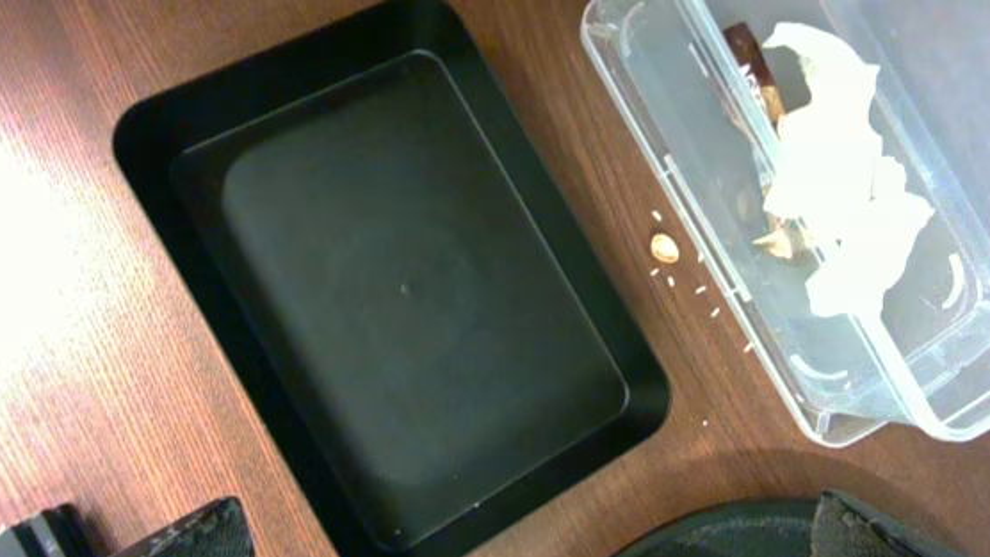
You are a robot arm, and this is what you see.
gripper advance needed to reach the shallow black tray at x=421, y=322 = 22 centimeters
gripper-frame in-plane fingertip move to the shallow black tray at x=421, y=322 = 7 centimeters left, then 7 centimeters down
